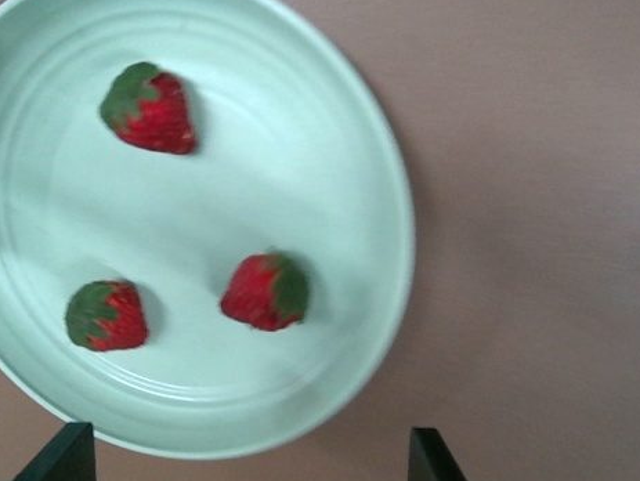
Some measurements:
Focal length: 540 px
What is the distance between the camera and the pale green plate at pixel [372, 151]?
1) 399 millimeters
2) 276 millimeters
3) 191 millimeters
3) 191 millimeters
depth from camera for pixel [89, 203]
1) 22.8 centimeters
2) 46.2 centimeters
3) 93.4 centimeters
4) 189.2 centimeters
1) 22.8 centimeters
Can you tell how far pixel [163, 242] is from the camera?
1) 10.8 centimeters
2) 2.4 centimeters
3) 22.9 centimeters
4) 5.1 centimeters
3) 22.9 centimeters
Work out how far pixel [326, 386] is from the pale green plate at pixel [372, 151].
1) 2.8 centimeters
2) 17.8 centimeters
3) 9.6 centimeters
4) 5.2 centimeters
3) 9.6 centimeters
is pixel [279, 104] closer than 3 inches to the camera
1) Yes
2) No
2) No
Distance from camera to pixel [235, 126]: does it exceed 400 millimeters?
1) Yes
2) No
2) No
